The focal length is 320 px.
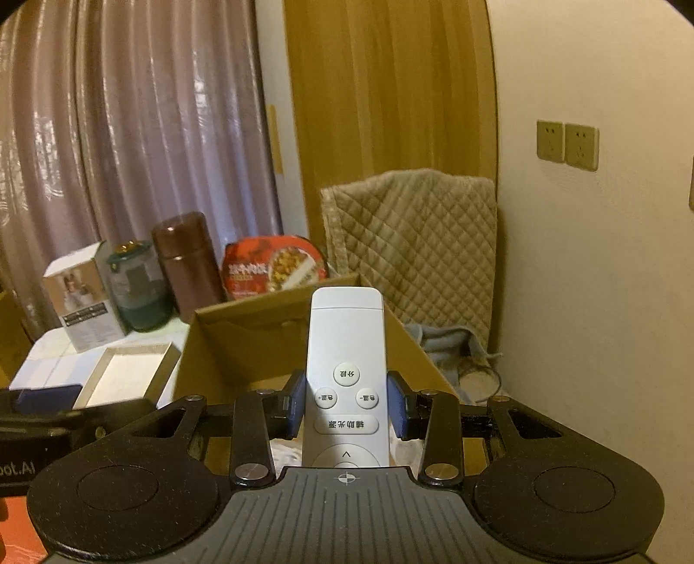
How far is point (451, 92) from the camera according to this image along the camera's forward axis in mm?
597

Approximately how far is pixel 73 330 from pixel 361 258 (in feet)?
2.017

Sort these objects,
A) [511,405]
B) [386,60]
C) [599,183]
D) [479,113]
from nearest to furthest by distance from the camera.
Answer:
1. [511,405]
2. [599,183]
3. [386,60]
4. [479,113]

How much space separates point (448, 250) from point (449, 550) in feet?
2.322

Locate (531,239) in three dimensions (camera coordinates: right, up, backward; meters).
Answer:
(0.440, 0.146, -0.679)

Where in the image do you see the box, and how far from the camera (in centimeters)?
(226,347), 38.5 centimeters

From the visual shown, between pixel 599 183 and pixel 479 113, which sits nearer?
pixel 599 183

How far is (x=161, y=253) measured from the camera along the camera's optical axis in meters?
0.510

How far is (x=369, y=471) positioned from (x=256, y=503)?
23 mm

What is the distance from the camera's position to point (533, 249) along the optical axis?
0.678 metres

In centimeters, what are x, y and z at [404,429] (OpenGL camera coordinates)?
(1.8, -4.1, -9.6)

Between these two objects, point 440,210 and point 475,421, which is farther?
point 440,210

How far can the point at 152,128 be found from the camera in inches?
41.60

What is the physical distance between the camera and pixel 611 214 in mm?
440

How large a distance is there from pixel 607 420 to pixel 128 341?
1.016 metres

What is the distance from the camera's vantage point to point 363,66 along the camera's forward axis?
1.734 ft

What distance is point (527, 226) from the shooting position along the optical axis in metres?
0.680

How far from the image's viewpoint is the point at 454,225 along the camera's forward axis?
677mm

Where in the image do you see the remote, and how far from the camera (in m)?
(346, 382), 0.132 m
